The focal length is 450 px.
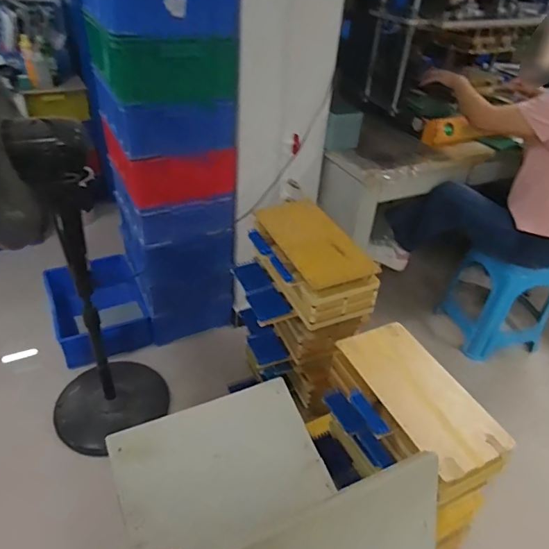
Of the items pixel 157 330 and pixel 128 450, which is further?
pixel 157 330

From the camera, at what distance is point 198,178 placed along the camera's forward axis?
1.50 meters

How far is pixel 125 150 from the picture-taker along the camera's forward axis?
4.445 ft

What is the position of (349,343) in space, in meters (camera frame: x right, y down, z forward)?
(0.181, 0.167, 1.096)

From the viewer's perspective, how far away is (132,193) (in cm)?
149.9

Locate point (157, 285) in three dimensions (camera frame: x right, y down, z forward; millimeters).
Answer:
(-431, 42, 1668)

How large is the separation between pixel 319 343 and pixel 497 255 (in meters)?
0.88

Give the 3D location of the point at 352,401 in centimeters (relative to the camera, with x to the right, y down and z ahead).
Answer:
(17.1, 27.8, 98.6)

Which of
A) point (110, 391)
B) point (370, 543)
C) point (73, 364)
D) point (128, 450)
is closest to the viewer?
point (370, 543)

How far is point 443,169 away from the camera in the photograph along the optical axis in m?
1.61

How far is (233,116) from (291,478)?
41.76 inches

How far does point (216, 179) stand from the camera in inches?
59.92

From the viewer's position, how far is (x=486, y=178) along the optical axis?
1750mm

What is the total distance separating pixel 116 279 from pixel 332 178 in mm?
1070

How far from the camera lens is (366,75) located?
6.072ft

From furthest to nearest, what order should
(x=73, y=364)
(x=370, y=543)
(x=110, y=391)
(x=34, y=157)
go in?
(x=73, y=364) → (x=110, y=391) → (x=34, y=157) → (x=370, y=543)

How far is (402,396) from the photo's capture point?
3.283ft

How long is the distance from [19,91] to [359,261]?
1.94 meters

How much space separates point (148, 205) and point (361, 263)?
0.73 metres

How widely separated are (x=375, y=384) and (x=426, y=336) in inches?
44.49

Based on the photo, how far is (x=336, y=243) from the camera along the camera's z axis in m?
1.19
